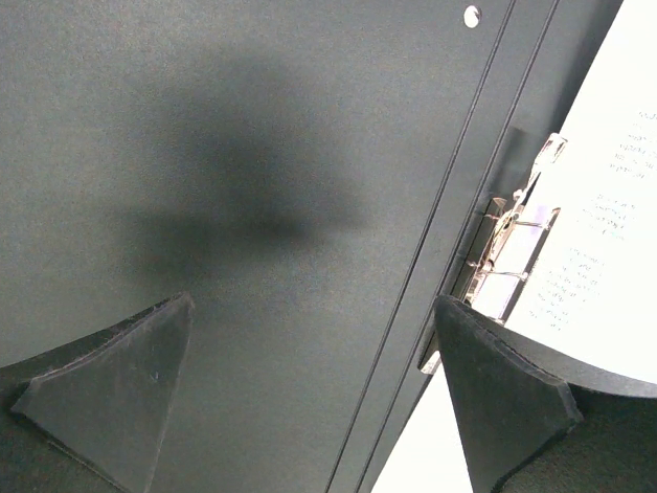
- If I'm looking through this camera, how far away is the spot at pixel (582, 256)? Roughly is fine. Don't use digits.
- eighteen centimetres
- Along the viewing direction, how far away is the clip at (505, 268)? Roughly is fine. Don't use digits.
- nineteen centimetres
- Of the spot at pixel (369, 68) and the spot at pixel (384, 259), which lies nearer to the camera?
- the spot at pixel (369, 68)
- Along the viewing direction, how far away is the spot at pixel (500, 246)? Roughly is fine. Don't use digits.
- nineteen centimetres
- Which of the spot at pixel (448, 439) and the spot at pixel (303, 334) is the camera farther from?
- the spot at pixel (448, 439)
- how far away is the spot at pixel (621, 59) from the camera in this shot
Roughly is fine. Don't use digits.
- eighteen centimetres
